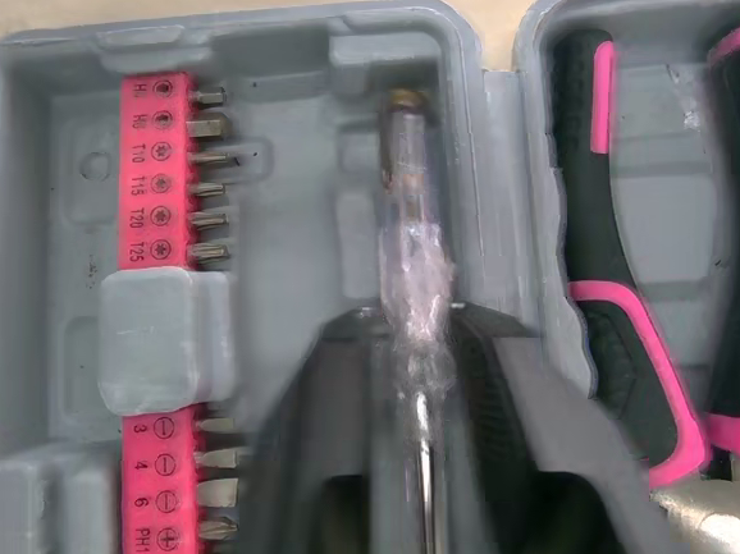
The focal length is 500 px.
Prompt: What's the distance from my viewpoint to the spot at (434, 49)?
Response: 11.7 cm

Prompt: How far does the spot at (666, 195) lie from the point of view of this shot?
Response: 12.0 cm

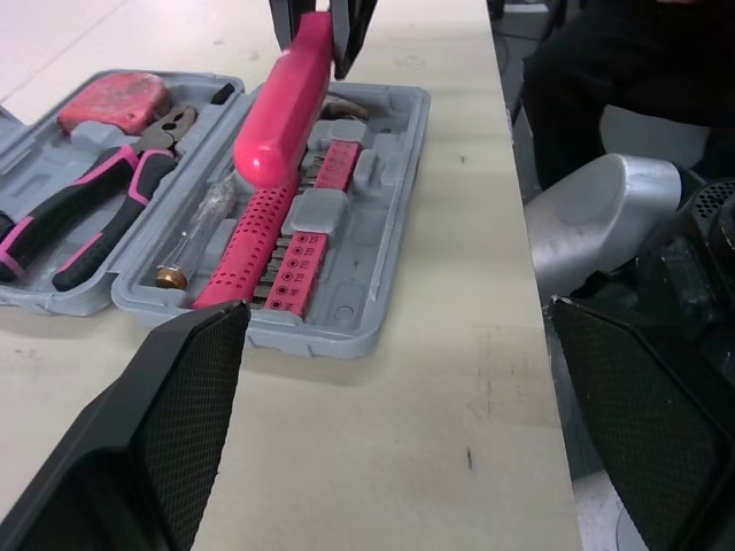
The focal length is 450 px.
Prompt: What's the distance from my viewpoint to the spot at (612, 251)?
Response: 34.5 cm

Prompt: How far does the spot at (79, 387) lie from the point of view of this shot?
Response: 19.0 cm

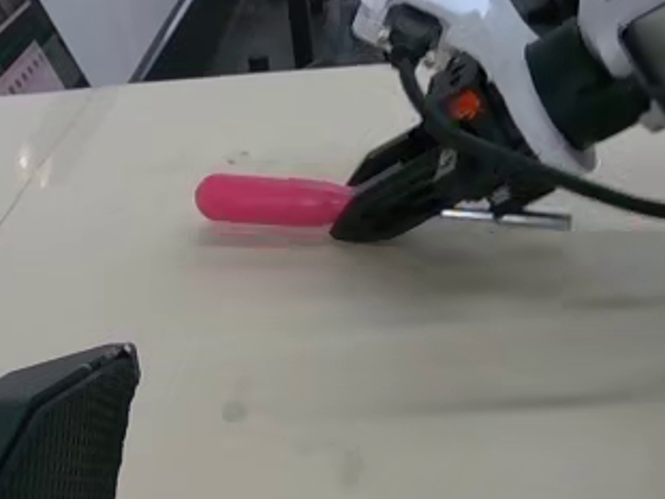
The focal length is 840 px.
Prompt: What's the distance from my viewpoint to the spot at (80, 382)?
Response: 8.5 cm

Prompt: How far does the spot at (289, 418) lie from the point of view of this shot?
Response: 30.8 cm

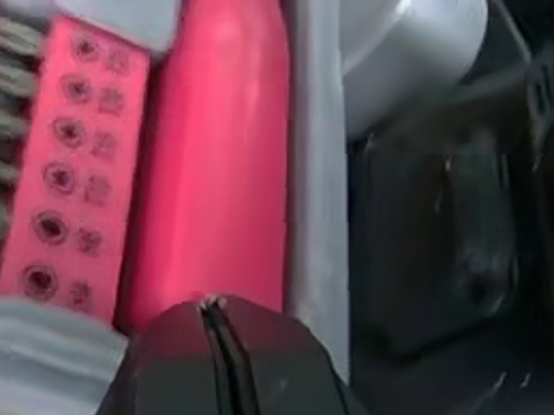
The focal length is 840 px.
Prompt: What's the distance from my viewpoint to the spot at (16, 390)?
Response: 9.2 cm

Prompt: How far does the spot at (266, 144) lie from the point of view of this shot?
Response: 12.0 cm

